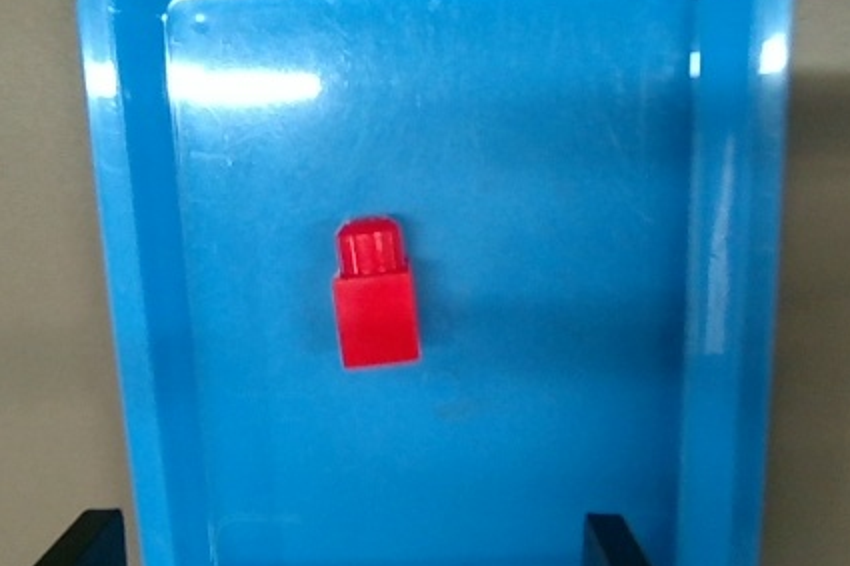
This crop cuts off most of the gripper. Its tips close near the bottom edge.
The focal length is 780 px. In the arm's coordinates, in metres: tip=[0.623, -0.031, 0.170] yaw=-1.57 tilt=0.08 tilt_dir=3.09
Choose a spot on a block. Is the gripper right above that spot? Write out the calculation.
Block: pixel (375, 295)
Spot straight below the gripper: (378, 360)
Error right in the picture ≈ -0.001 m
Error up in the picture ≈ 0.026 m
Picture right, in the arm's axes = (cos(yaw), sin(yaw)) = (cos(-1.57), sin(-1.57)) = (0.001, -1.000)
Picture up, in the arm's axes = (-sin(yaw), cos(yaw)) = (1.000, 0.001)
Move = error right × picture right + error up × picture up = -0.001 × (0.001, -1.000) + 0.026 × (1.000, 0.001) = (0.026, 0.001) m
Target = tip + move = (0.623, -0.031) + (0.026, 0.001) = (0.649, -0.030) m
Distance to move = √(0.026² + 0.001²) = 0.026 m
Lined up (within 0.02 m)? 0.026 ≥ 0.02, so no
